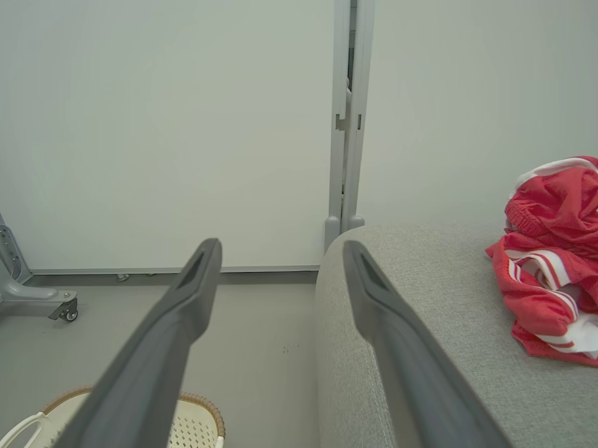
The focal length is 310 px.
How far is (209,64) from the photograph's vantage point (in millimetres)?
671

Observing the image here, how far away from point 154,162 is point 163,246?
9.72 inches

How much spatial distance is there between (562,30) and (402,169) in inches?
16.89

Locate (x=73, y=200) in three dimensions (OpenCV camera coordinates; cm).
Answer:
(-62.3, -6.6, 78.6)

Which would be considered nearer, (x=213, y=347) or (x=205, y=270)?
(x=205, y=270)

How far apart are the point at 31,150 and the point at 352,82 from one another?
0.83m

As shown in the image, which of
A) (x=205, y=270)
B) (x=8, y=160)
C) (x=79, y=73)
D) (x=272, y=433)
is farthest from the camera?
(x=8, y=160)

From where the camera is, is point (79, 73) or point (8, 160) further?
point (8, 160)

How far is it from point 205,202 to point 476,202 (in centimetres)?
71.1

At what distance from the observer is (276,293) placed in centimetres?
90.5

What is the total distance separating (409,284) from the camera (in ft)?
1.26

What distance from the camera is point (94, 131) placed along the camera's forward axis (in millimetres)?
715

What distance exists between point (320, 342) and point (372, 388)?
16.6cm

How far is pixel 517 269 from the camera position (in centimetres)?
33.1

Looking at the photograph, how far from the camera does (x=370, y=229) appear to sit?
53.7cm

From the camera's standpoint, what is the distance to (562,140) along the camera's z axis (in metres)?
0.77

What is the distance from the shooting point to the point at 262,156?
2.509 feet

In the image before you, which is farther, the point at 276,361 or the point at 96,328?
the point at 96,328

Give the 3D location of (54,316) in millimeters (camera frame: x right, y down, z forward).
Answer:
(-648, 247, 744)

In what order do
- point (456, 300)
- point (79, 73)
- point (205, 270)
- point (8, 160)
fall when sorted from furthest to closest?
point (8, 160) → point (79, 73) → point (456, 300) → point (205, 270)

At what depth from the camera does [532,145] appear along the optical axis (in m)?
0.77

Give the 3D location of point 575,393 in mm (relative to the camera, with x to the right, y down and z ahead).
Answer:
(213, 131, 245)

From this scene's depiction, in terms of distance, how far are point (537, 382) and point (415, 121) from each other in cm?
61.3
